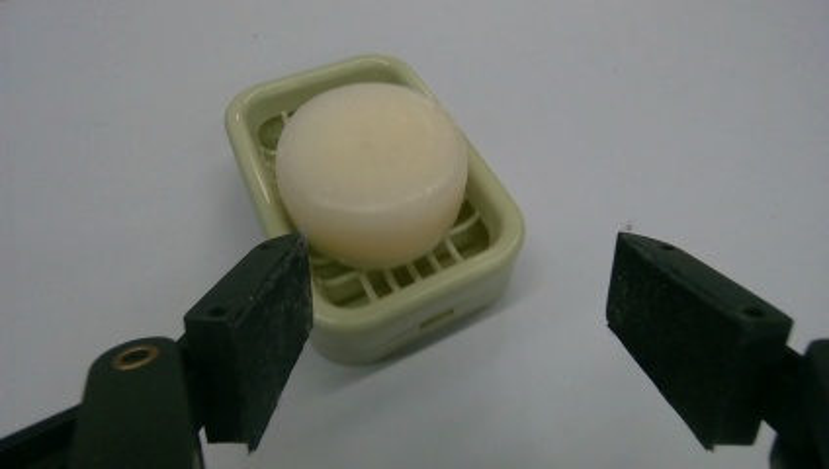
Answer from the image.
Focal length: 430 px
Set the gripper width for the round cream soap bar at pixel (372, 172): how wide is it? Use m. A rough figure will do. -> I'd say 0.07 m.
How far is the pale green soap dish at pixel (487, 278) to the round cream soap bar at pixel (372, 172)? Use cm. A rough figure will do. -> 5 cm
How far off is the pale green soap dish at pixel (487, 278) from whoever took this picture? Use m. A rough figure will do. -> Around 0.14 m.
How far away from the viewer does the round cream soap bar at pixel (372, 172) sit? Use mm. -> 138 mm from the camera.
